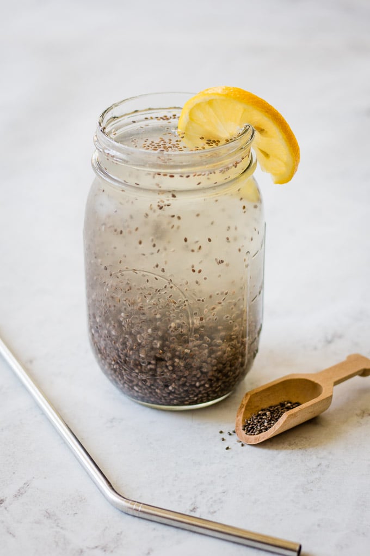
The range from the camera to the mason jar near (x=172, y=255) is 485 millimetres.
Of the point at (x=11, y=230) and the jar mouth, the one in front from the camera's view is the jar mouth.
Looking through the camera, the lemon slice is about 481 millimetres away.
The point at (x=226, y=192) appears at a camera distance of 487 millimetres.
